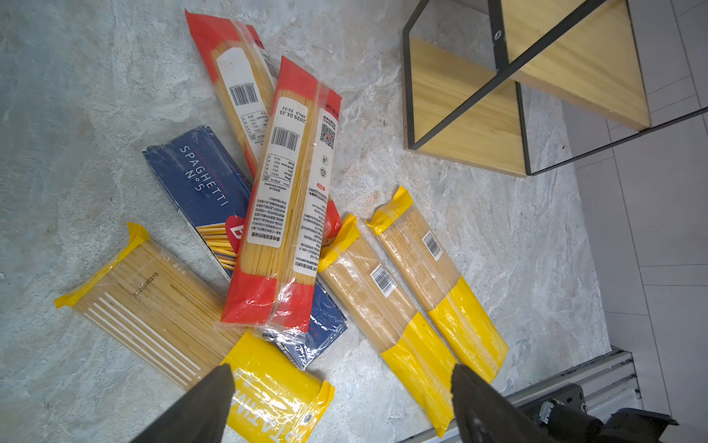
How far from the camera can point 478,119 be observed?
0.483 meters

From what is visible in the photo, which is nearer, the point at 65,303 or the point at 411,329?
the point at 65,303

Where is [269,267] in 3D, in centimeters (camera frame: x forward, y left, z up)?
(24.7, 7.6, -3.5)

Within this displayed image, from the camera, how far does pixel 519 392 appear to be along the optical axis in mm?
424

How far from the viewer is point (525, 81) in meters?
0.268

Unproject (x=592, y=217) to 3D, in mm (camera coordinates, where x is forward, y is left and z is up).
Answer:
(625, -629, 32)

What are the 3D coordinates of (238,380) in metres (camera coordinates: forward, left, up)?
(0.248, 0.107, -0.140)

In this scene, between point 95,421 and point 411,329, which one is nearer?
point 95,421

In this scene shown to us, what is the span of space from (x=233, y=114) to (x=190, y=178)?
88 millimetres

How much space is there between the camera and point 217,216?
0.849ft

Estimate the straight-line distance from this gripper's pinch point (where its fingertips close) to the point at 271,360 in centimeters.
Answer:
20.2

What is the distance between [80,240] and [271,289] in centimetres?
19.1

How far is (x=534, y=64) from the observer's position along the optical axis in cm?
26.6

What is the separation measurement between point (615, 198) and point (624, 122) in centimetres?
37.5

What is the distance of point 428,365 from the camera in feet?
1.099

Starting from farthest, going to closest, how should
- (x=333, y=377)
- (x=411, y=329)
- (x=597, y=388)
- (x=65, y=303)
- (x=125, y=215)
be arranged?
1. (x=597, y=388)
2. (x=411, y=329)
3. (x=333, y=377)
4. (x=125, y=215)
5. (x=65, y=303)

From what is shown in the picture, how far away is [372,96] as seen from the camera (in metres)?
0.402

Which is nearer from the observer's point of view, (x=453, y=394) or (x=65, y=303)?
(x=453, y=394)

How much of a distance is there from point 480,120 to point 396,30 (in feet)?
0.732

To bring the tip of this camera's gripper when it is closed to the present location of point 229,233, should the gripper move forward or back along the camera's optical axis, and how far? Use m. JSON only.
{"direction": "forward", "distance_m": 0.166}

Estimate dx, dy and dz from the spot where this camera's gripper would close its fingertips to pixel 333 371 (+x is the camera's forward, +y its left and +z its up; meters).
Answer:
(0.217, 0.014, -0.115)

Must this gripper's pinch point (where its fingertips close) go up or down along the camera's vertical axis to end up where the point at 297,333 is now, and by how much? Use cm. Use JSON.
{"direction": "down", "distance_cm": 5.3}

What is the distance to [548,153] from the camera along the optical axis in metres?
0.565

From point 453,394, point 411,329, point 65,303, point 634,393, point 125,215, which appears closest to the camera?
point 453,394

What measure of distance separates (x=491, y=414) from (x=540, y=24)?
1.254ft

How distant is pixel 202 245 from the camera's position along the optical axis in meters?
0.256
